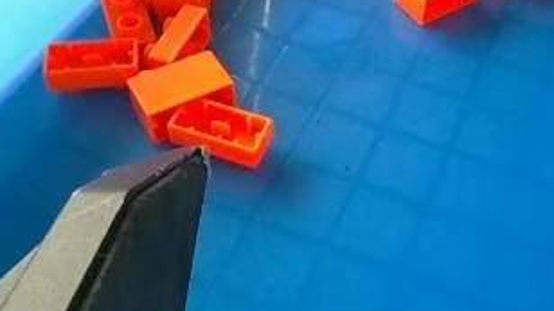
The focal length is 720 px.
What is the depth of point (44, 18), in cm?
23.9
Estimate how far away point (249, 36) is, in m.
0.263
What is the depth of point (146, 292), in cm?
7.8
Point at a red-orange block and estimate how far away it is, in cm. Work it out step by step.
Location: (94, 63)
Edge pixels: (44, 64), (139, 64)
Size in the image = 139 - 44 = 95 px
True size ≈ 3.0 cm
Distance from the camera = focal length · true size / size in the image = 720 · 3.0 / 95 = 22.7 cm
